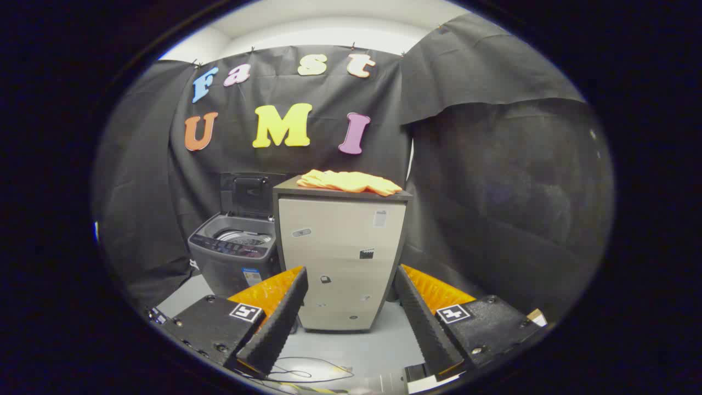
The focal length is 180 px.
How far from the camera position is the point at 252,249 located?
1.597 feet

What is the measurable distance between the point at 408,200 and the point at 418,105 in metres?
0.62

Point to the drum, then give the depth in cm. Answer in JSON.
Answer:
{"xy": [244, 237], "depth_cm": 65.9}

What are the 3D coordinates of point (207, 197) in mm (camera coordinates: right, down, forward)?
(-1080, -17, 935)

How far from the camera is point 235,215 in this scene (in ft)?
2.31

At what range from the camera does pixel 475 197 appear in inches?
22.19

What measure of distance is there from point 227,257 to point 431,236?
36.15 inches

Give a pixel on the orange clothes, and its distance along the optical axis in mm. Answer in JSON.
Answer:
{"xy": [349, 181], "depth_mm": 498}

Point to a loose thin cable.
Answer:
(299,368)

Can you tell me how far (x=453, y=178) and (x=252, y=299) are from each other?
795 millimetres

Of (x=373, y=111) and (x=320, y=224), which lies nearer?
(x=320, y=224)

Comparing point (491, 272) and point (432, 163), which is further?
point (432, 163)

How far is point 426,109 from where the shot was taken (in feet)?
2.19

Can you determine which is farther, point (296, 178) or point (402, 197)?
point (296, 178)

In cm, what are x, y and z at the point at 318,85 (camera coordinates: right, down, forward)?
(-22.4, -78.8, 83.2)

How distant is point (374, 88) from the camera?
889mm

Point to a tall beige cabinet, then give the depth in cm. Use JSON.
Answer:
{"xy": [340, 258], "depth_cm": 50.2}

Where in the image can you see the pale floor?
(363, 350)

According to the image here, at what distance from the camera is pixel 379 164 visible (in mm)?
1040

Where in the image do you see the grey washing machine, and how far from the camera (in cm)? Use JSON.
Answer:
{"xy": [233, 255], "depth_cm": 42.6}

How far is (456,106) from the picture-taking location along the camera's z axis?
1.830 feet

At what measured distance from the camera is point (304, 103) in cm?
85.6

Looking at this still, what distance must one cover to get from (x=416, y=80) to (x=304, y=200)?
908mm
